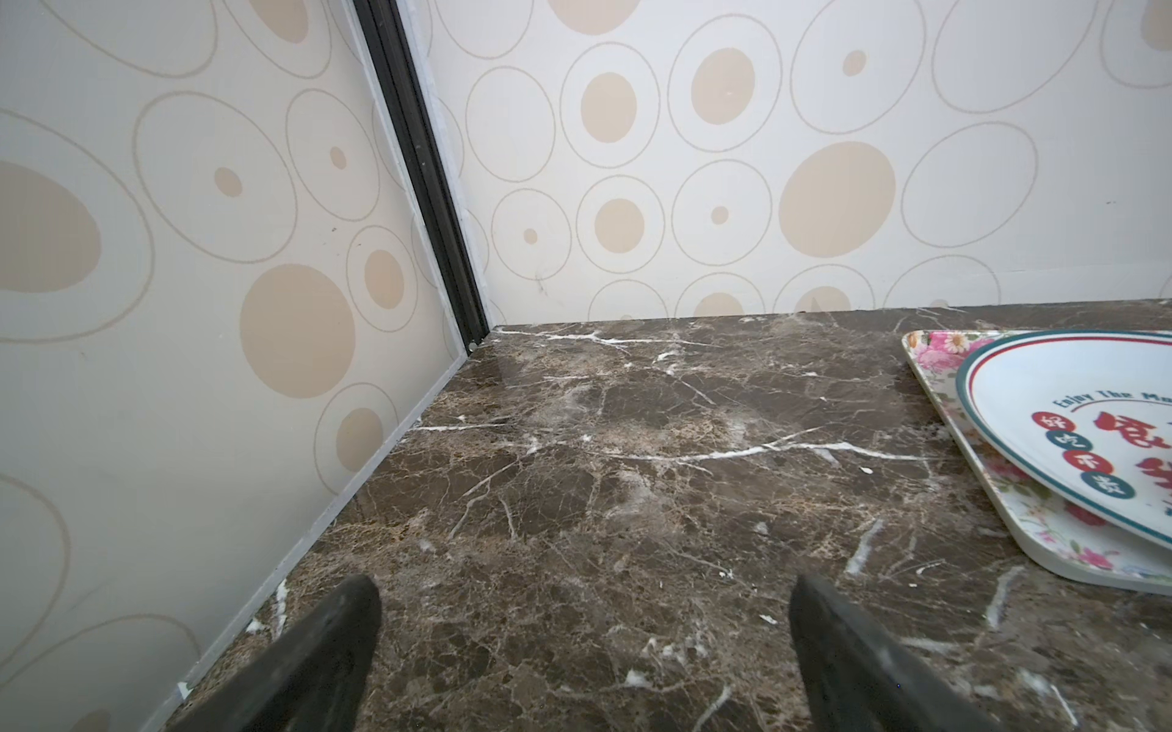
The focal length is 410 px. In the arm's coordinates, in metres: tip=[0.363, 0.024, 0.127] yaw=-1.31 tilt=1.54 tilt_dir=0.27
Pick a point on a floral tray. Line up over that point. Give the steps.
Floral tray: at (1064, 537)
Going straight down, the gripper lands: below the picture
Gap right in the picture ≈ 0.217 m
Gap up in the picture ≈ 0.069 m
Picture right, in the arm's axes = (cos(yaw), sin(yaw)) = (cos(-1.31), sin(-1.31)) = (0.258, -0.966)
Picture up, in the arm's axes = (-sin(yaw), cos(yaw)) = (0.966, 0.258)
Move = gap right × picture right + gap up × picture up = 0.217 × (0.258, -0.966) + 0.069 × (0.966, 0.258) = (0.123, -0.192) m
Target = tip + move = (0.363, 0.024) + (0.123, -0.192) = (0.486, -0.168) m
Length of the move = √(0.123² + (-0.192)²) = 0.228 m
Already lined up (within 0.02 m)? 0.228 ≥ 0.02, so no
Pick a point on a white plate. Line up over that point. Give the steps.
White plate: at (1064, 394)
Going straight down, the gripper lands: below the picture
Gap right in the picture ≈ 0.308 m
Gap up in the picture ≈ 0.163 m
Picture right, in the arm's axes = (cos(yaw), sin(yaw)) = (cos(-1.31), sin(-1.31)) = (0.258, -0.966)
Picture up, in the arm's axes = (-sin(yaw), cos(yaw)) = (0.966, 0.258)
Move = gap right × picture right + gap up × picture up = 0.308 × (0.258, -0.966) + 0.163 × (0.966, 0.258) = (0.237, -0.255) m
Target = tip + move = (0.363, 0.024) + (0.237, -0.255) = (0.600, -0.231) m
Length of the move = √(0.237² + (-0.255)²) = 0.348 m
Already lined up (within 0.02 m)? 0.348 ≥ 0.02, so no
